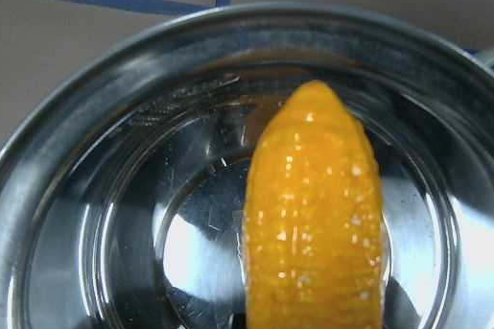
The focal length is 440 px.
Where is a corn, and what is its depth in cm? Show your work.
Location: (312, 223)
Edges: (244, 245), (381, 244)
Size in the image = sqrt((381 - 244)^2 + (245 - 244)^2) = 137 px
Actual size: about 4.0 cm
Depth = focal length * actual size / size in the image = 440 * 4.0 / 137 = 12.8 cm
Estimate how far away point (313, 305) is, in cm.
12.1
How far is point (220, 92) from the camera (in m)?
0.19
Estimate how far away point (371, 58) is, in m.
0.17
